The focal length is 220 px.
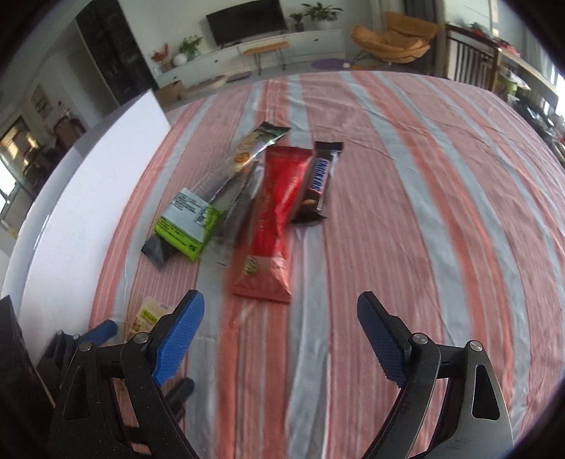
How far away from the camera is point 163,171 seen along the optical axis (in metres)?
0.28

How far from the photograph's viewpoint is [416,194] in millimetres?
174

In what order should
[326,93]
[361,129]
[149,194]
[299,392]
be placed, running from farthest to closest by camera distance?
[326,93] → [149,194] → [361,129] → [299,392]

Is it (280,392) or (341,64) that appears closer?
(280,392)

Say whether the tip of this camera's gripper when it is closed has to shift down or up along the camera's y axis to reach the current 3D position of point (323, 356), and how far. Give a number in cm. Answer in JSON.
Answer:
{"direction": "down", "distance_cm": 4.4}

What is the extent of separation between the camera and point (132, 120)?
256 millimetres

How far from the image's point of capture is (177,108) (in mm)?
440

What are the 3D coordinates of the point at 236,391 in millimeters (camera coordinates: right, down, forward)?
(-30, 110, 120)

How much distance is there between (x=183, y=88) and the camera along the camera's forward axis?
211.3cm

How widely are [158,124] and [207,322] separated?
36.7 cm

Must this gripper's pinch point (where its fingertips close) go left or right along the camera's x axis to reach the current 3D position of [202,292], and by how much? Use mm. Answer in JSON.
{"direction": "left", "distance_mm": 64}

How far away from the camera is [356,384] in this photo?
0.11 m

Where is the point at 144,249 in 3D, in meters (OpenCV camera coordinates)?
(-0.141, 0.017, 0.196)

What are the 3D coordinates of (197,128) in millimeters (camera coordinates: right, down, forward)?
(-144, -184, 331)

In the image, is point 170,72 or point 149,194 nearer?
point 149,194

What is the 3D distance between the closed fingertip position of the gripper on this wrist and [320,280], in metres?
0.04

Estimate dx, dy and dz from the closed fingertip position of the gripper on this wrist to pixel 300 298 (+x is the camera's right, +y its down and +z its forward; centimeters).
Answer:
(1.4, 1.0, 2.0)

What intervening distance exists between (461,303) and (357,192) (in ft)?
0.44

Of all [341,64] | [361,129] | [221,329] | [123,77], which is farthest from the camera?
[123,77]

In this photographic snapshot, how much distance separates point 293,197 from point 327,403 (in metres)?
0.15

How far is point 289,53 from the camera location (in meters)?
1.84

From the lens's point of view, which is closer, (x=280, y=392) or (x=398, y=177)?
(x=280, y=392)

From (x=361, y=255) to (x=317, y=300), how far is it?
48mm

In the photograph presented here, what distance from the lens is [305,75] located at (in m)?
0.38

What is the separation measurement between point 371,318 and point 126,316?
0.21m

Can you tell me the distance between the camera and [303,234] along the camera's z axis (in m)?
0.18

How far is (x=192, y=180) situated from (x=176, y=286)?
0.14m
